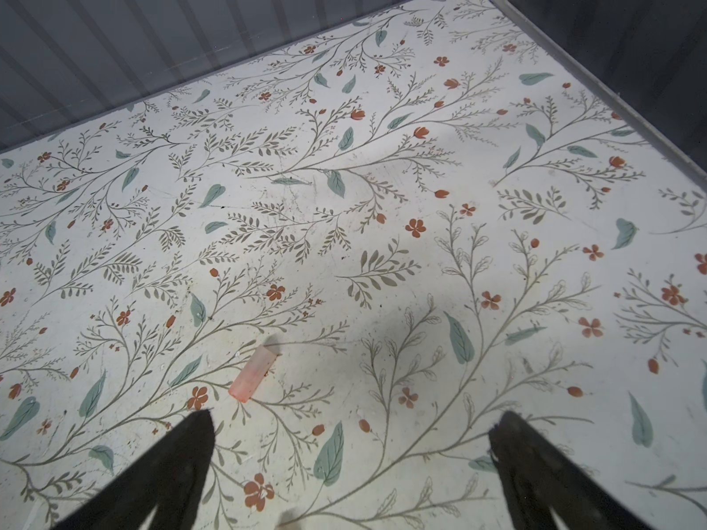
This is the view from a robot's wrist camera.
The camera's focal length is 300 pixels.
what's the forward distance to the pinkish cap near (251, 373) from the fingertips along the gripper's pointing direction
3.6 inches
Which way is the pinkish cap near (251, 373) from the fingertips, left or right, and how far?
2.7 inches to the left
